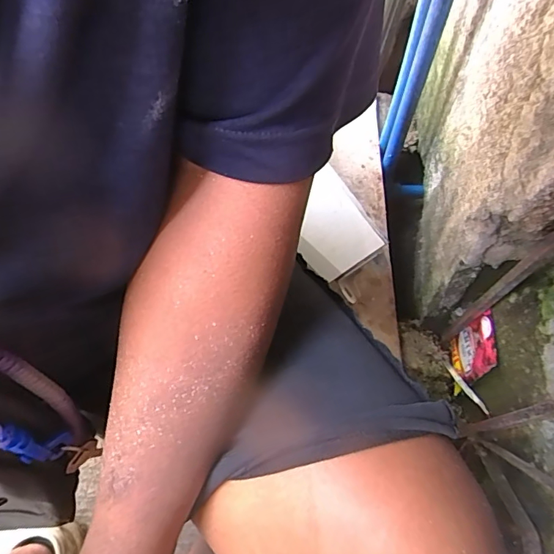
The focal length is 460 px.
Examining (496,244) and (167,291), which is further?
(496,244)

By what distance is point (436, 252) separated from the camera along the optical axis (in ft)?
1.645

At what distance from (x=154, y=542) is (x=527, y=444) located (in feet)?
0.984

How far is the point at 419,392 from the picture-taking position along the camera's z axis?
28.7cm

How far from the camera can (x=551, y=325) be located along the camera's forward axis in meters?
0.364

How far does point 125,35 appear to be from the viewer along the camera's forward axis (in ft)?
0.518

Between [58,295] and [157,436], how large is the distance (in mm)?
92

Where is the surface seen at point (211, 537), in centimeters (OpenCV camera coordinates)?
(-4.2, 16.6, 29.1)

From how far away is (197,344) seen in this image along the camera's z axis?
0.780 ft

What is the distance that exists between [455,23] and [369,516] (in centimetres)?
51.6

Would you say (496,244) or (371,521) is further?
(496,244)

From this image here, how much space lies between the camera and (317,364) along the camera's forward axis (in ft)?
0.922

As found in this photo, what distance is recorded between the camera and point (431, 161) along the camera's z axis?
1.887 feet

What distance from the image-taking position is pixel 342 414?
25.4 cm

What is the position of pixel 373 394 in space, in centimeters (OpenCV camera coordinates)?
(5.7, 6.9, 27.0)

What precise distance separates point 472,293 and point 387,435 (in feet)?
0.894

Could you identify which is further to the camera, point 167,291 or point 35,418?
point 35,418

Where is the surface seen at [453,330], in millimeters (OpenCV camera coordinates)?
(200, 61, 517)

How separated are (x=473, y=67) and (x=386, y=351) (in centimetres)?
30.8

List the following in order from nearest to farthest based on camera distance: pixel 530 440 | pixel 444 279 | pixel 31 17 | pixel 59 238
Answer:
pixel 31 17 < pixel 59 238 < pixel 530 440 < pixel 444 279

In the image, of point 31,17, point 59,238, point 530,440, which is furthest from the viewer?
point 530,440

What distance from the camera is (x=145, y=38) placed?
158 millimetres

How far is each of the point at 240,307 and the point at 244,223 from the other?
0.142ft
